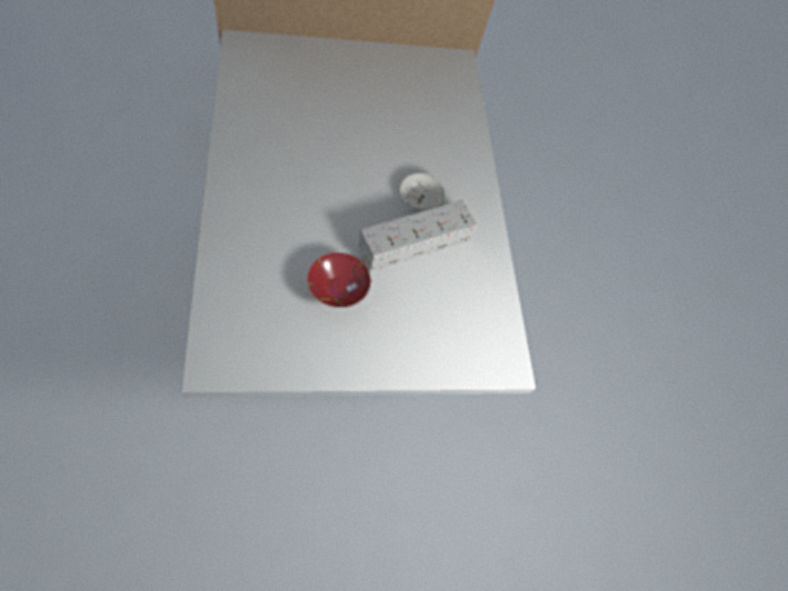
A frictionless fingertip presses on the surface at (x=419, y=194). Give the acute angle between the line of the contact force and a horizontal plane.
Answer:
Around 89°
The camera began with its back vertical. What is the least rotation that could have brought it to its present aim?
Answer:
Around 61°
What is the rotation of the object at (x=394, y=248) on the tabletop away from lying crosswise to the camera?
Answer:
Around 24°
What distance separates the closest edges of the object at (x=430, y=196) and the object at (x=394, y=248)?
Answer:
Around 21mm
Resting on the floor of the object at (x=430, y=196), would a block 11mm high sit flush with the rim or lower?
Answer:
Yes
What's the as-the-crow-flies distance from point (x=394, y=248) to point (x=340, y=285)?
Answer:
Around 127mm
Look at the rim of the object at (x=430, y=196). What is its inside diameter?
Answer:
Around 93mm
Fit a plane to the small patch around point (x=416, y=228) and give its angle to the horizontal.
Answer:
Around 0°
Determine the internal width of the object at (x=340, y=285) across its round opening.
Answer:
Around 119mm
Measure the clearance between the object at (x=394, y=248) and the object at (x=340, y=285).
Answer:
Around 14mm
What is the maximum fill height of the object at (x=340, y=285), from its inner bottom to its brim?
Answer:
Around 32mm
